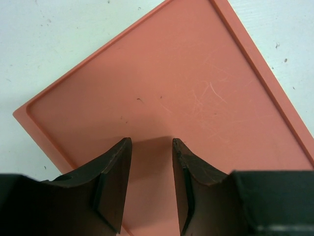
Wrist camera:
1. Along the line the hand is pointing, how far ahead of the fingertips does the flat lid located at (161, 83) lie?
0.033 m
